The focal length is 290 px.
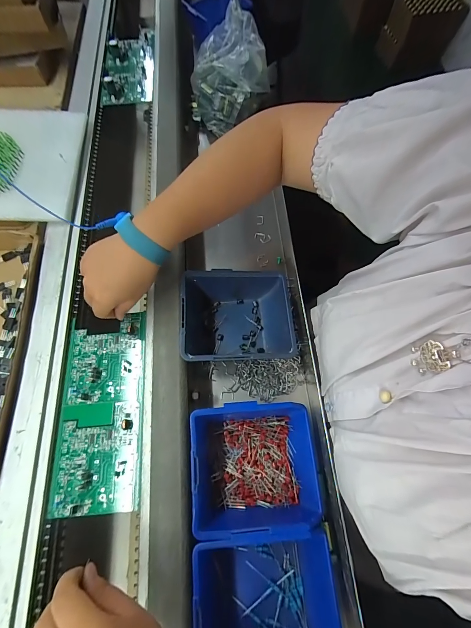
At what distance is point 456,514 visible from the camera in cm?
17.7

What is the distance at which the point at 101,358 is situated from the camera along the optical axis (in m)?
0.358

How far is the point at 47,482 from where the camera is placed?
0.311 meters

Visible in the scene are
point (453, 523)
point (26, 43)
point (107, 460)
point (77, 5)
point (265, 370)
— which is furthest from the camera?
point (77, 5)

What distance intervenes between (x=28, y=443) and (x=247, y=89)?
1.879 ft

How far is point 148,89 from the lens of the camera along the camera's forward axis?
55.2 cm

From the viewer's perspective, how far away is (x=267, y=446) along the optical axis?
1.146 ft

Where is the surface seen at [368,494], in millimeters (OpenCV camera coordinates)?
(109, 148, 238)

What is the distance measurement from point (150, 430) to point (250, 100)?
1.765ft

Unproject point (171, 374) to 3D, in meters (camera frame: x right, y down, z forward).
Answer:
(-0.074, 0.070, 0.334)

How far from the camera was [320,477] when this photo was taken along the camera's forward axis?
338 mm

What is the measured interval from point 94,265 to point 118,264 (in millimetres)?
29

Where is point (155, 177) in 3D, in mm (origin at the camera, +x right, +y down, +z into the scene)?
(-125, -214, 455)

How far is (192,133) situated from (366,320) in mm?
522

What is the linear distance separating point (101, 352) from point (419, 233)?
35.4cm

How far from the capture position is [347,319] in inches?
11.10

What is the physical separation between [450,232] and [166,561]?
36.4 centimetres

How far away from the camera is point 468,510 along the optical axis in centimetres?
17.2

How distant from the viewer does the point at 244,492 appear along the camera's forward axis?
33.3cm

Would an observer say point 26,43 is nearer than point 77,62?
Yes

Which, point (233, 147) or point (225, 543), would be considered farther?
point (233, 147)

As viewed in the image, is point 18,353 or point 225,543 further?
point 18,353

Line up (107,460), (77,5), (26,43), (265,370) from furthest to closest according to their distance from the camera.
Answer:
(77,5) > (26,43) > (265,370) > (107,460)
